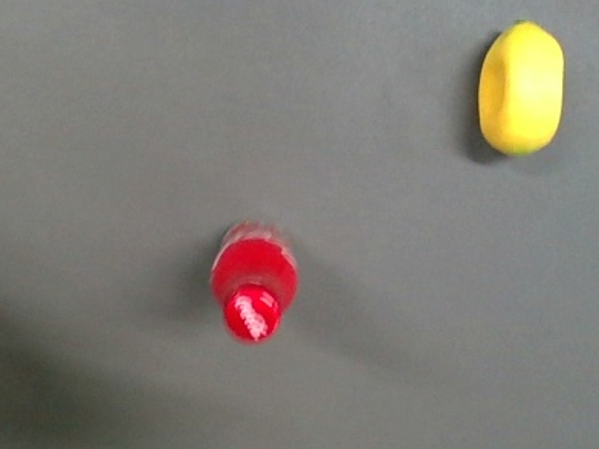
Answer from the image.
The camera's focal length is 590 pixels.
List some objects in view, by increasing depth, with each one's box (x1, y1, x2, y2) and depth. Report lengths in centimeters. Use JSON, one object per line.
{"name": "red bottle", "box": [211, 221, 298, 344], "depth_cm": 30.2}
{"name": "yellow soap bar", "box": [478, 21, 564, 156], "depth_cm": 37.1}

